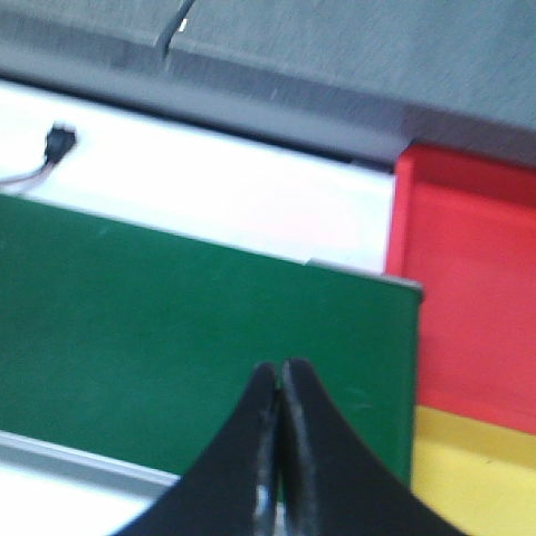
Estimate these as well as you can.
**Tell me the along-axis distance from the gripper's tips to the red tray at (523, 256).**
~35 cm.

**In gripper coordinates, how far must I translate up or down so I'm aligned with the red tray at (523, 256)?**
10 cm down.

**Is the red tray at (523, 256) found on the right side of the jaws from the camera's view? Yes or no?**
Yes.

